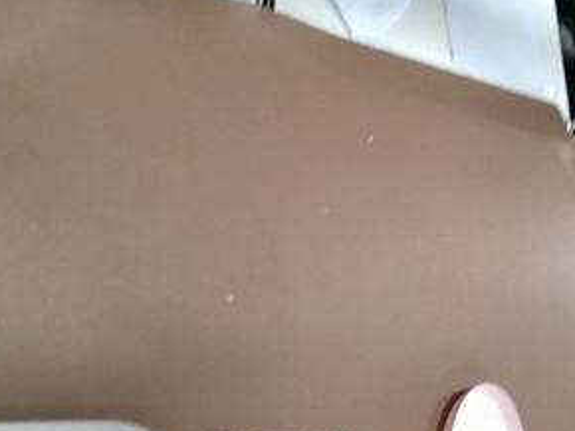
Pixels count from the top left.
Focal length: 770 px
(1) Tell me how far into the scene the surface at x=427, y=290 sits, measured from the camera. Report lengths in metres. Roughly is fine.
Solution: 0.91 meters
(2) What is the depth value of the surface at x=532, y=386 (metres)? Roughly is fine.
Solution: 1.05 meters
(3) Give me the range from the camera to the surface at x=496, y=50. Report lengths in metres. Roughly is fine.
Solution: 1.15 meters
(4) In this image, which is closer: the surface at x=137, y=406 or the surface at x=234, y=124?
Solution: the surface at x=137, y=406
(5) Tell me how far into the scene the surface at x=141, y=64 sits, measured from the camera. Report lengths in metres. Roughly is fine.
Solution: 0.66 meters
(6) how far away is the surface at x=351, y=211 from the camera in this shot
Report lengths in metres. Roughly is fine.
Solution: 0.83 meters
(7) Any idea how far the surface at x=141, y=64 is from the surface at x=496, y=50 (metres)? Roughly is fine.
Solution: 0.66 meters
